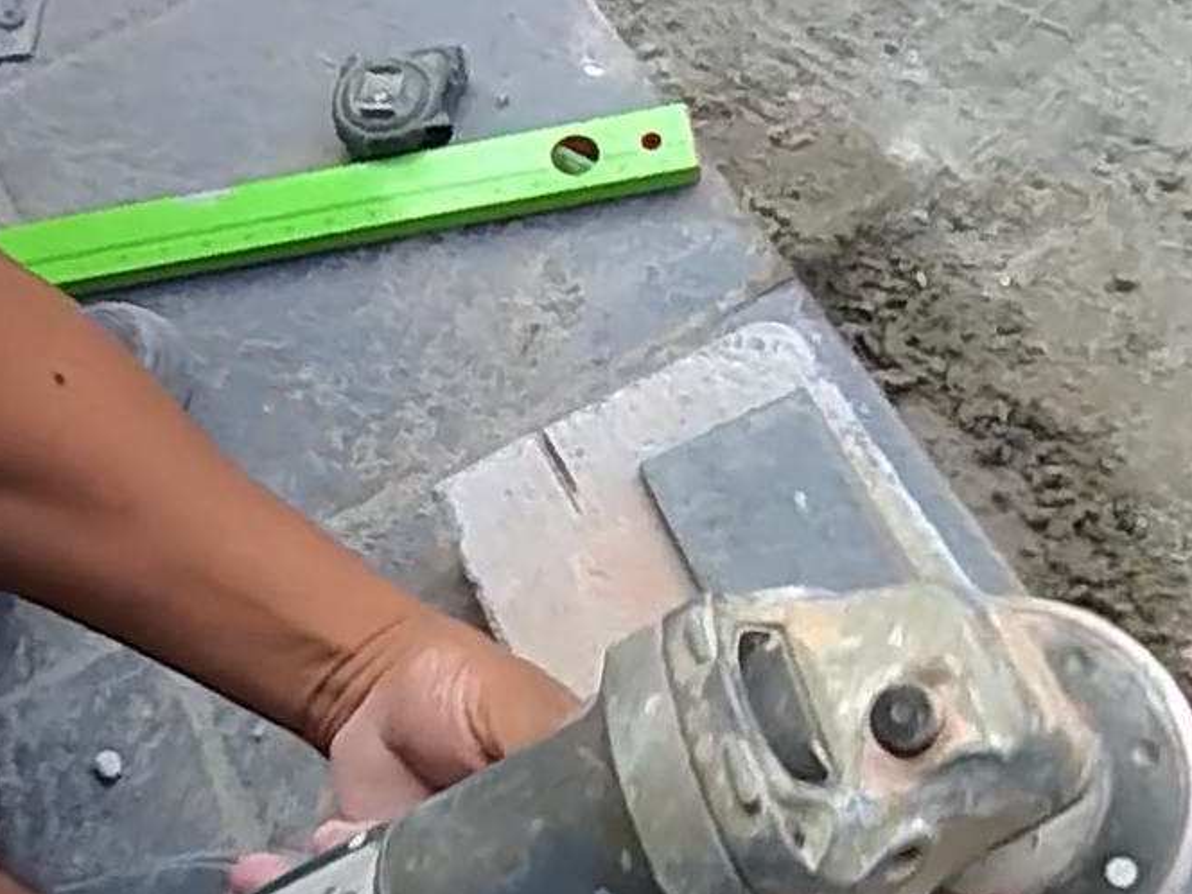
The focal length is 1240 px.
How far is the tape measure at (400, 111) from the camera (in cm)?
77.3
